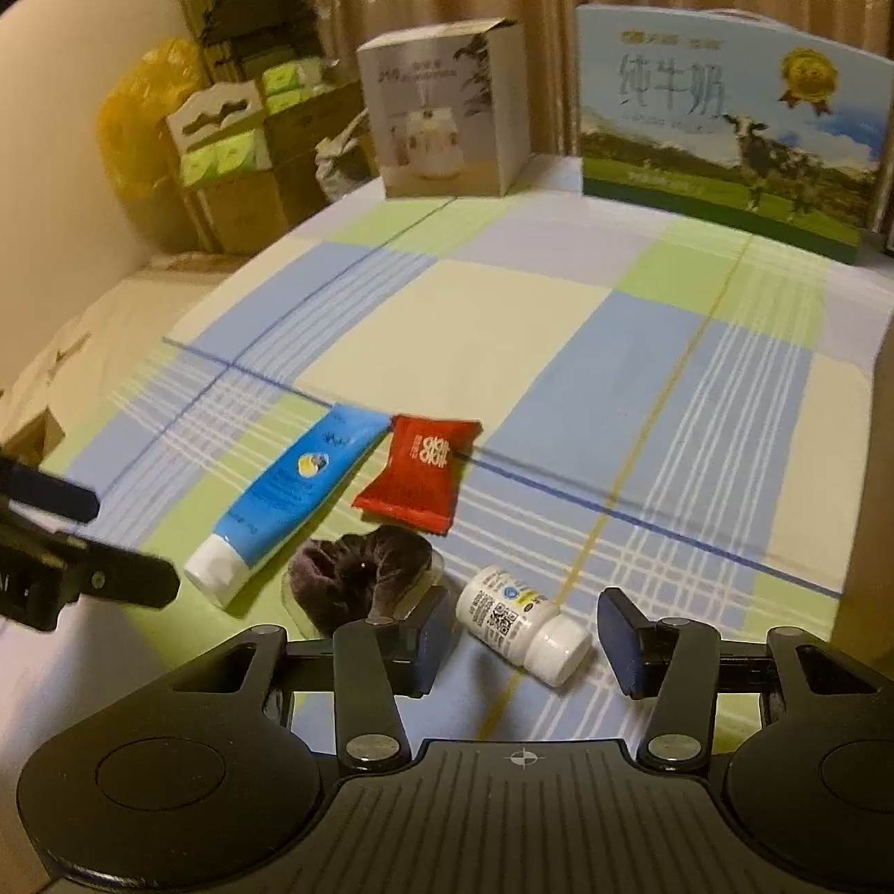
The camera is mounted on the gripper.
If the picture were gradually cropped from its right side, which of the white cap near (216, 569) or the red sachet near (415, 492) would survive longer?
1. the white cap
2. the red sachet
1
Which side of the red sachet near (415, 492), right or left in the camera view, faces away from the white cap near (216, 569)?
1. right
2. left
1
